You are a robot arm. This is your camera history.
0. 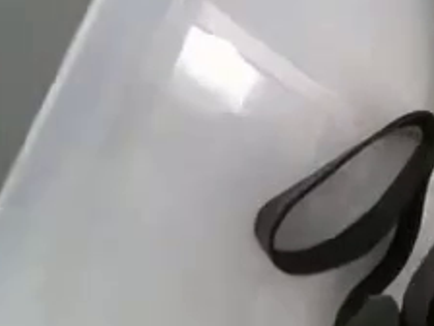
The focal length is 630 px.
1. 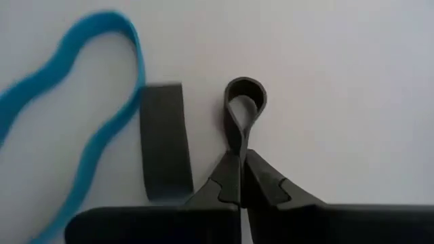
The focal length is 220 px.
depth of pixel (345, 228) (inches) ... 1.4
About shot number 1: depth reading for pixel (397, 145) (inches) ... 5.1
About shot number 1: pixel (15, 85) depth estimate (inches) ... 4.1
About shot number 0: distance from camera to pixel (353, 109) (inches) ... 7.1
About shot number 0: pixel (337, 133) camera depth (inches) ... 7.1
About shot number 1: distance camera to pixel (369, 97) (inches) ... 5.4
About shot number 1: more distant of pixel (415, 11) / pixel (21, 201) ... pixel (415, 11)
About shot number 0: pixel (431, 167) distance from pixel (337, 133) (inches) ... 1.1
